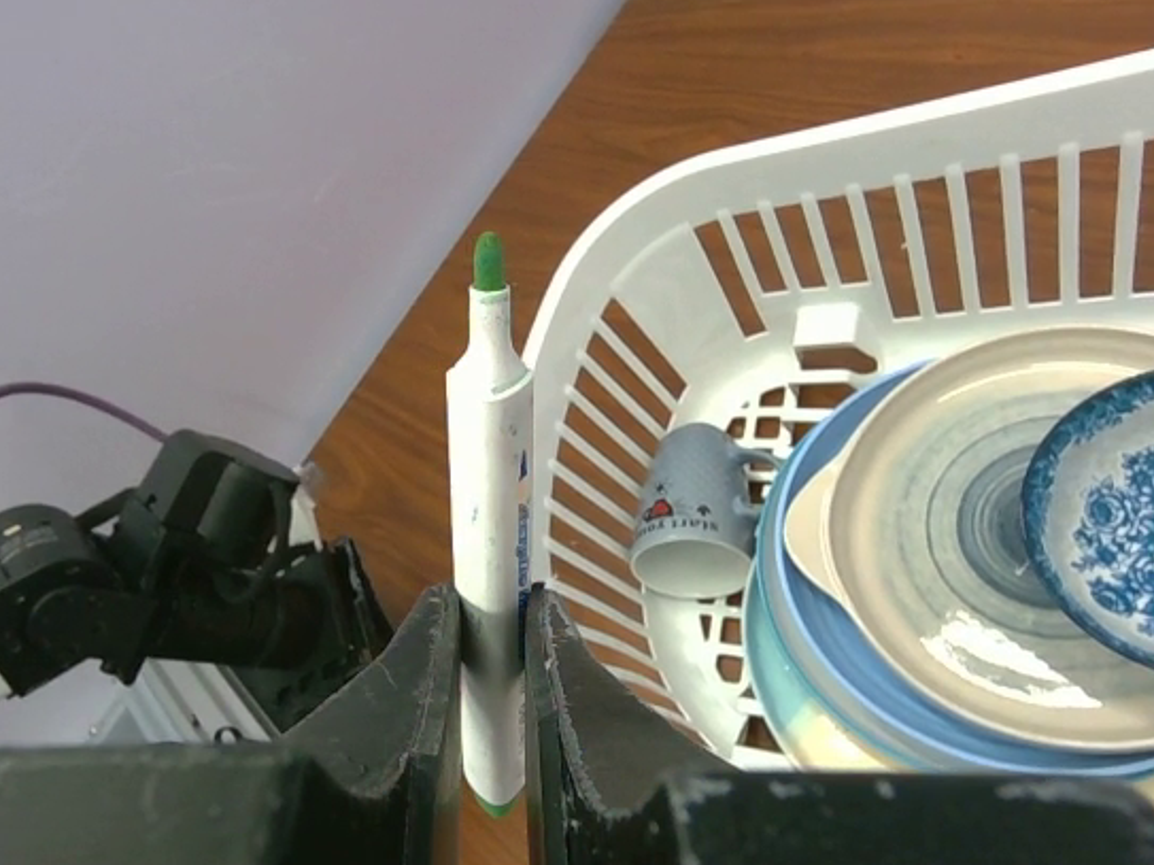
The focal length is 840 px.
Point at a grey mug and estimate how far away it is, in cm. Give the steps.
Position in the image: (698, 517)
Opposite edges: (679, 597), (719, 428)
Apparent span = √((719 − 679)² + (597 − 428)²) = 174 px
Real span ≈ 10.1 cm
Distance from the camera = focal length × real span ÷ apparent span = 840 × 10.1 ÷ 174 = 48.8 cm
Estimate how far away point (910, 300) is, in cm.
47.1
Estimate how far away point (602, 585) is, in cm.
47.6
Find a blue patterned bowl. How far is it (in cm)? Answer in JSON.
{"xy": [1106, 517], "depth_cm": 33.6}
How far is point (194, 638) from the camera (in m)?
0.43
